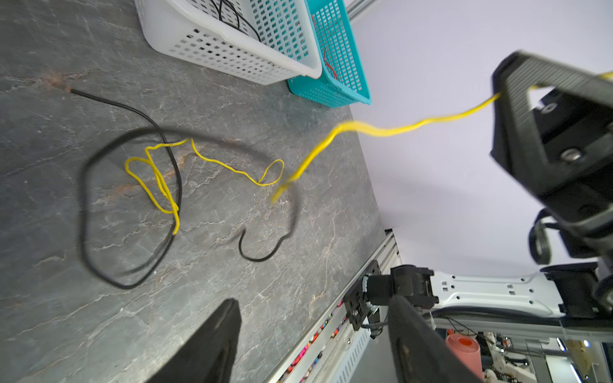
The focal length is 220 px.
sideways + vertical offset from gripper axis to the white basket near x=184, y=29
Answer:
left 12.5 cm, up 12.4 cm
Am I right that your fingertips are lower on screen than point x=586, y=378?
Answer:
no
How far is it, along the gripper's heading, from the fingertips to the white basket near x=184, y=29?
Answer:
20.3 cm
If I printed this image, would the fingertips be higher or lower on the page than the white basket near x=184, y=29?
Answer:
lower
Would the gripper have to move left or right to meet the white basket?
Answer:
left
